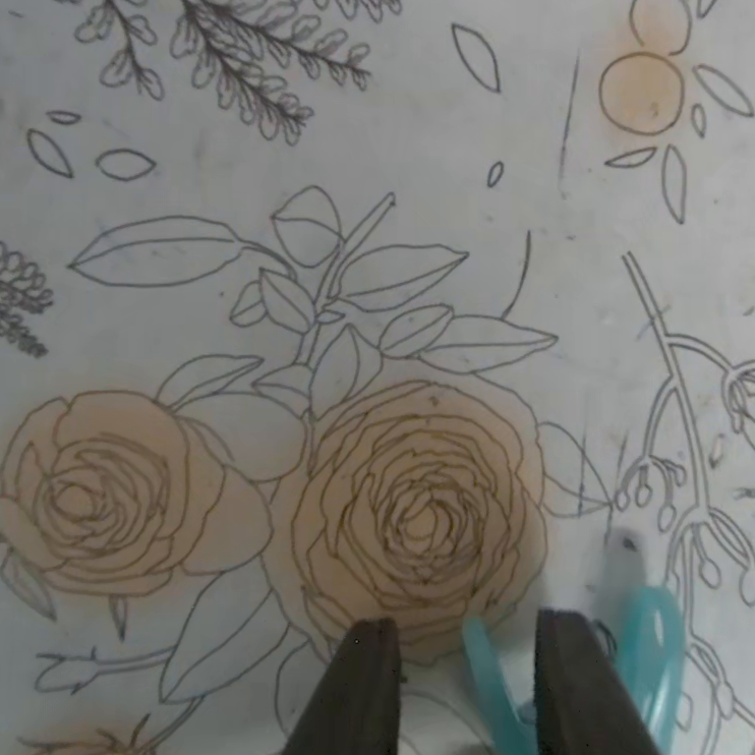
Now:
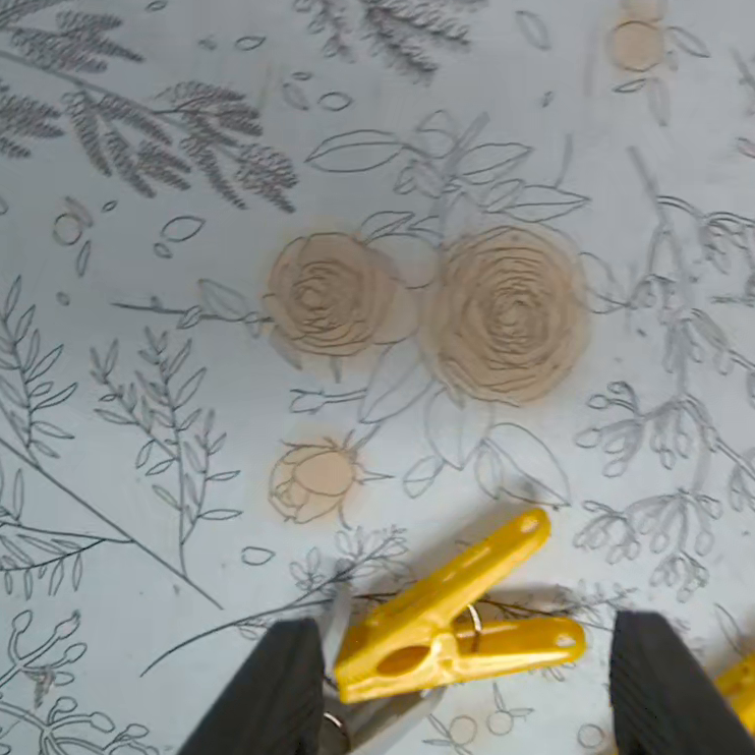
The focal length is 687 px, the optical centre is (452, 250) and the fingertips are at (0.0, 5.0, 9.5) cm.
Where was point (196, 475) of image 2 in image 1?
out of view
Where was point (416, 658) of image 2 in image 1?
out of view
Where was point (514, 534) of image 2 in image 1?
out of view
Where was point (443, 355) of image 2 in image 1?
[307, 589]
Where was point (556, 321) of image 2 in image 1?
[496, 530]
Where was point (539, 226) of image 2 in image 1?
[475, 380]
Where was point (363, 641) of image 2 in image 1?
out of view
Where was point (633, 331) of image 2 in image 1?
[616, 543]
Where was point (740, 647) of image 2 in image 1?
out of view
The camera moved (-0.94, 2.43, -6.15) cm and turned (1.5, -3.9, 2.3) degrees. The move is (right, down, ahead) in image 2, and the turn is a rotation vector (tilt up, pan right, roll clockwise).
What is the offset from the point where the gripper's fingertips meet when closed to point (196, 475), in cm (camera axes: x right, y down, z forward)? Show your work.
Same point in image 1: out of view, so can't triangulate
Estimated depth ≈ 15.0 cm
Right of the camera ≈ -5.6 cm
Down from the camera ≈ 4.6 cm
Offset = (right, down, depth) − fingertips = (-5.6, 4.6, 15.0) − (0.0, 5.0, 9.5) = (-5.6, -0.4, 5.5) cm
Would the fingertips close on that exact spot? no
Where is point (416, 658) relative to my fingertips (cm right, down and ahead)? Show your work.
Same point in image 1: out of view, so can't triangulate
Estimated depth ≈ 14.7 cm
Right of the camera ≈ -0.8 cm
Down from the camera ≈ 8.2 cm
Offset = (right, down, depth) − fingertips = (-0.8, 8.2, 14.7) − (0.0, 5.0, 9.5) = (-0.8, 3.2, 5.2) cm
Would the fingertips close on that exact spot? no
